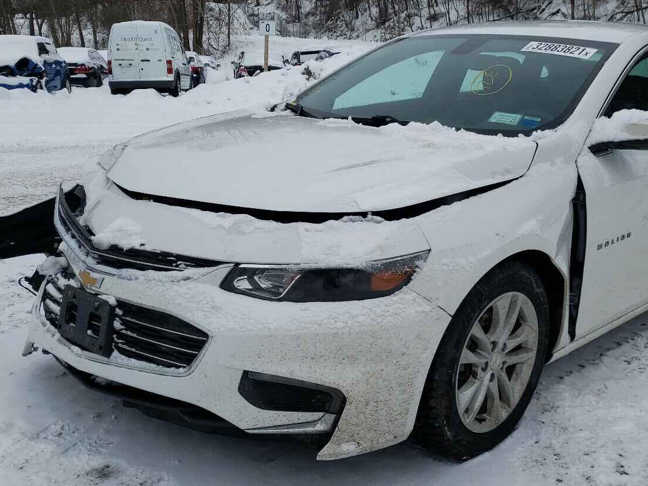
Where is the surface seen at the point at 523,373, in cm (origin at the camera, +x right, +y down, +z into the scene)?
(73, 48, 268)

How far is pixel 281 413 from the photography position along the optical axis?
2.19m

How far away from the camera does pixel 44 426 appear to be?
2.78m

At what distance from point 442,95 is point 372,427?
165 cm

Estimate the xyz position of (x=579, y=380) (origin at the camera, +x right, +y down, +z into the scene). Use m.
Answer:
(1.12, 0.60, 3.17)

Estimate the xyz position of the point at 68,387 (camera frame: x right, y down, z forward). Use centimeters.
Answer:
(-104, 59, 308)

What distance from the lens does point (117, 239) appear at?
2374mm

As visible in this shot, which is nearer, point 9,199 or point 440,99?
point 440,99

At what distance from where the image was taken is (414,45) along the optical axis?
386 cm

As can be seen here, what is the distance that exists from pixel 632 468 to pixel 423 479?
733 mm

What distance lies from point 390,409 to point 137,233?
3.13 feet

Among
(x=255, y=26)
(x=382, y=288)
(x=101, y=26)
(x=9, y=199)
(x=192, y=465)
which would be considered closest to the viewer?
(x=382, y=288)

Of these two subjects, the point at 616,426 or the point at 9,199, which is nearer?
the point at 616,426

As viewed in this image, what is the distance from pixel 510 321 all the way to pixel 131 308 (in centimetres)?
127

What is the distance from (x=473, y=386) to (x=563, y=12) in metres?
39.4

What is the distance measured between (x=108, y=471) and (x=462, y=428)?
46.7 inches

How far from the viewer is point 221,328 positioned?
6.97 feet

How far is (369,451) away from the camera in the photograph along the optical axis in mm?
2276

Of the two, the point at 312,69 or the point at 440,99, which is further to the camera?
the point at 312,69

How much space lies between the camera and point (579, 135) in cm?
282

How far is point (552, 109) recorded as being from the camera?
295 centimetres

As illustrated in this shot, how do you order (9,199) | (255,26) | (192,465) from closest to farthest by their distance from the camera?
(192,465)
(9,199)
(255,26)

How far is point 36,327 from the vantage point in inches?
108
